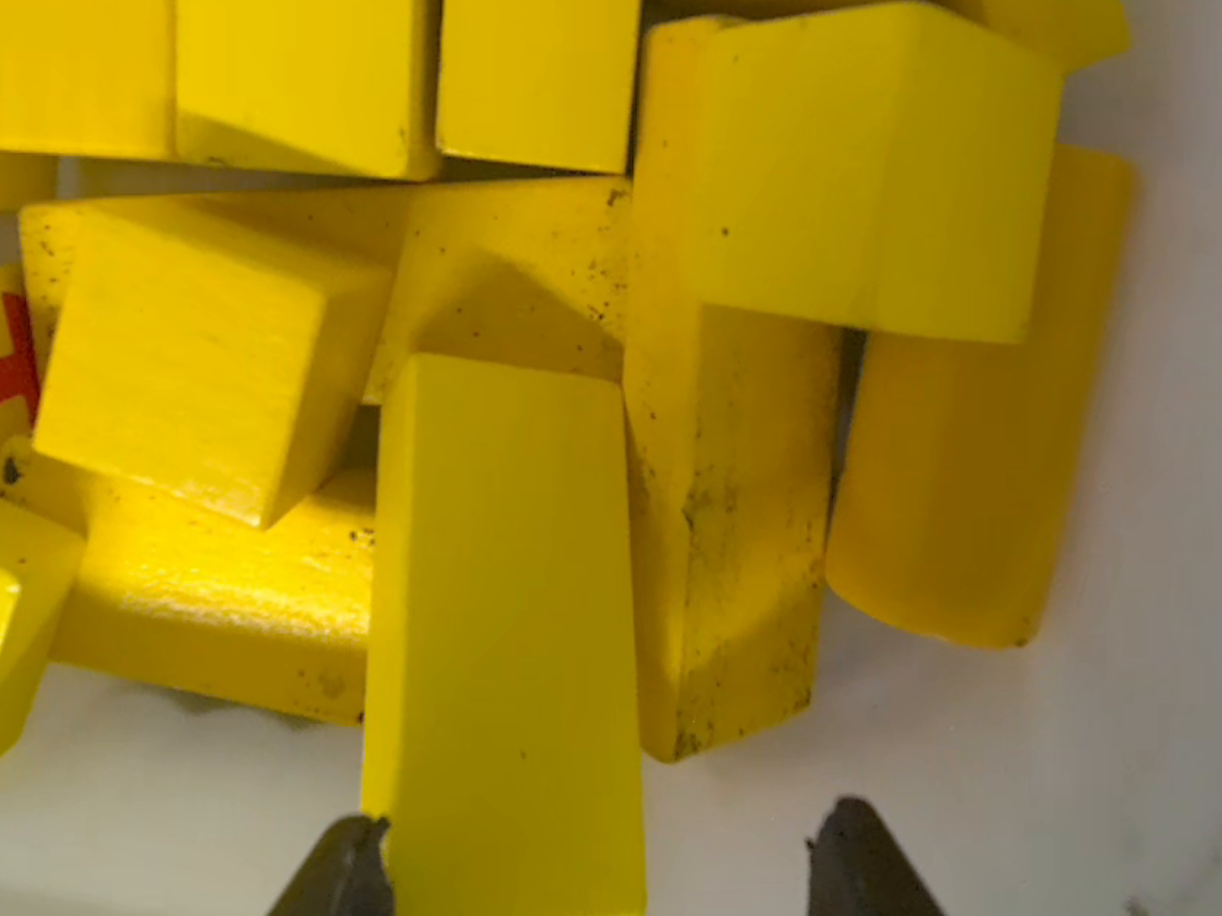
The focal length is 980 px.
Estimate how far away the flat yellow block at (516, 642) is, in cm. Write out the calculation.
Physical size ≈ 3.0 cm
Opposite edges: (368, 648), (634, 639)
Size in the image = √((634 − 368)² + (648 − 639)²) = 266 px
Depth = focal length × physical size ÷ size in the image = 980 × 3.0 ÷ 266 = 11.1 cm
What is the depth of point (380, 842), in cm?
9.3
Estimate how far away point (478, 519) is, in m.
0.11
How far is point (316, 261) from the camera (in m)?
0.12
